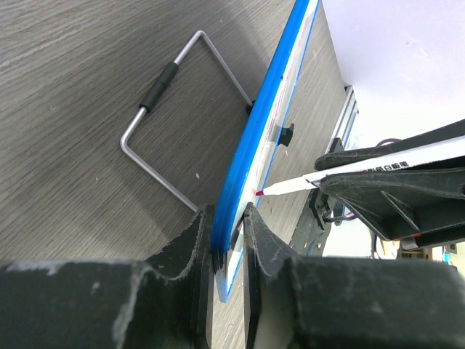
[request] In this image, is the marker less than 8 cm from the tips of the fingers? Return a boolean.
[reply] false
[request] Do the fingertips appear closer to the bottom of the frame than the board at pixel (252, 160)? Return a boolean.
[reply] True.
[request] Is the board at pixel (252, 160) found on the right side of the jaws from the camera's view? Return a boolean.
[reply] true
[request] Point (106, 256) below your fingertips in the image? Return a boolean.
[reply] True.
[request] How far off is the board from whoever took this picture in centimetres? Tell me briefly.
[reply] The camera is separated from the board by 11.0 cm.
